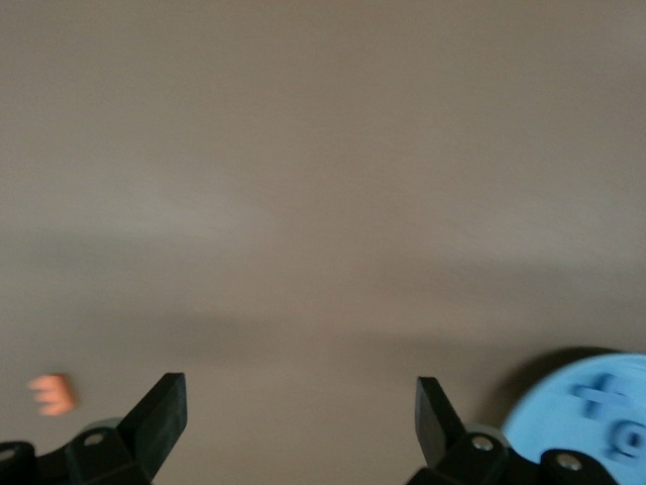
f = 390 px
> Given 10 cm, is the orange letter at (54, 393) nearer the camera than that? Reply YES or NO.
NO
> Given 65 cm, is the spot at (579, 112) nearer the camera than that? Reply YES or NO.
YES
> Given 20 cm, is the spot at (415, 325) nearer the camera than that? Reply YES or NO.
NO
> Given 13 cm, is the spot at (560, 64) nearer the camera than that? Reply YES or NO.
NO
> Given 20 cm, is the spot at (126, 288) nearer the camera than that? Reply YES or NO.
NO
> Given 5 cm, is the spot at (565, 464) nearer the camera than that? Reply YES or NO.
NO
